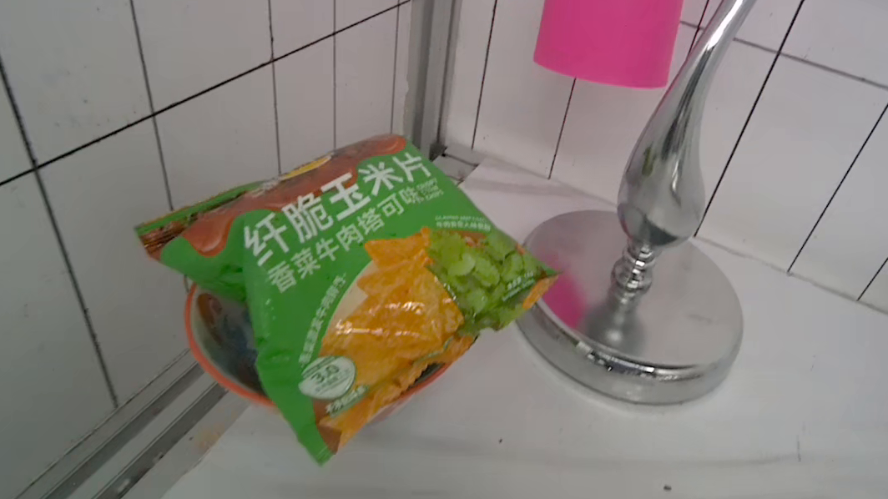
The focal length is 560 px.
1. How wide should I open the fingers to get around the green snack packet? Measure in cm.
Probably around 10.6 centimeters.
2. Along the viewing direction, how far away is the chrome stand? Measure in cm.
Estimated at 32.4 centimeters.
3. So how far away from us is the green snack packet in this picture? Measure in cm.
About 22.3 centimeters.
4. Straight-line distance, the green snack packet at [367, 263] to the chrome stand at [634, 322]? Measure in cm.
16.8 centimeters
